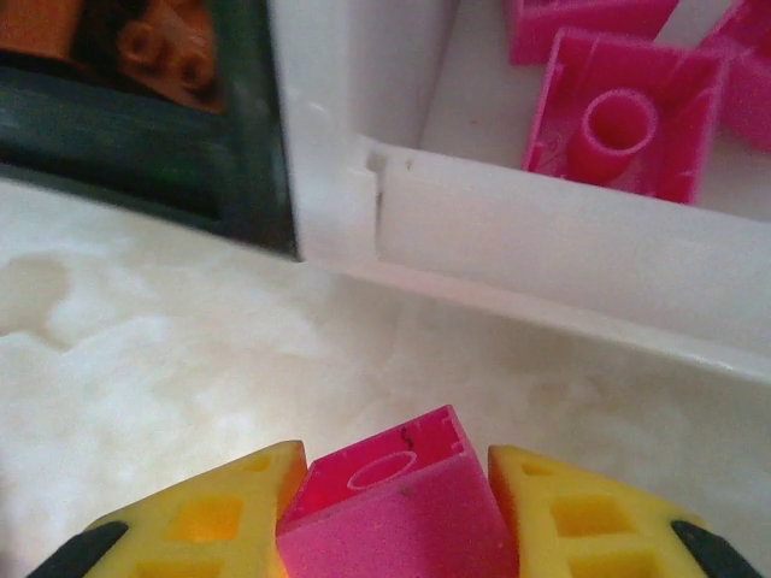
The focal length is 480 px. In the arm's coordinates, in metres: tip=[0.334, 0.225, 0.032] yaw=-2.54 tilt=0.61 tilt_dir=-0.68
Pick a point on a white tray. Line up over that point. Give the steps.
White tray: at (566, 241)
Spot straight below the gripper: (388, 473)
Offset right in the image ≈ 0.032 m
Offset up in the image ≈ 0.040 m
Image right, in the arm's axes = (cos(yaw), sin(yaw)) = (cos(-2.54), sin(-2.54)) = (-0.824, -0.566)
Image up, in the arm's axes = (-sin(yaw), cos(yaw)) = (0.566, -0.824)
Move = offset right × image right + offset up × image up = 0.032 × (-0.824, -0.566) + 0.040 × (0.566, -0.824) = (-0.004, -0.051) m
Goal = tip + move = (0.334, 0.225) + (-0.004, -0.051) = (0.330, 0.174) m
Length of the move = √((-0.004)² + (-0.051)²) = 0.051 m
Lined up to begin with (within 0.02 m)? 0.051 ≥ 0.02, so no
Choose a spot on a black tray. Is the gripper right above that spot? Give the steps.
Black tray: at (145, 133)
Spot straight below the gripper: (388, 473)
Offset right in the image ≈ -0.042 m
Offset up in the image ≈ 0.064 m
Image right, in the arm's axes = (cos(yaw), sin(yaw)) = (cos(-2.54), sin(-2.54)) = (-0.824, -0.566)
Image up, in the arm's axes = (-sin(yaw), cos(yaw)) = (0.566, -0.824)
Move = offset right × image right + offset up × image up = -0.042 × (-0.824, -0.566) + 0.064 × (0.566, -0.824) = (0.071, -0.029) m
Goal = tip + move = (0.334, 0.225) + (0.071, -0.029) = (0.405, 0.196) m
Length of the move = √(0.071² + (-0.029)²) = 0.077 m
Lined up (within 0.02 m)? 0.077 ≥ 0.02, so no
